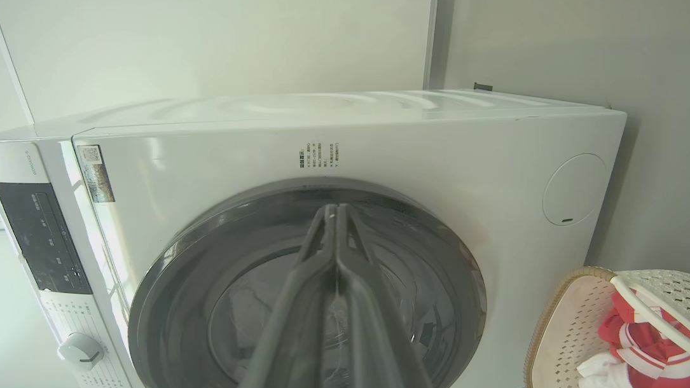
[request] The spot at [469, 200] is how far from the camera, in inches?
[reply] 16.6 in
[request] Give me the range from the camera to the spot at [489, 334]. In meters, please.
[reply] 0.504 m
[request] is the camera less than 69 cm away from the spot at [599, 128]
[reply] yes
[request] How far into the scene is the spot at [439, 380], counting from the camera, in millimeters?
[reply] 471 mm
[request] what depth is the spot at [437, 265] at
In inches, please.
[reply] 16.6 in
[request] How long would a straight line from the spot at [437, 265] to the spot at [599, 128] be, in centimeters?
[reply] 29.0 cm
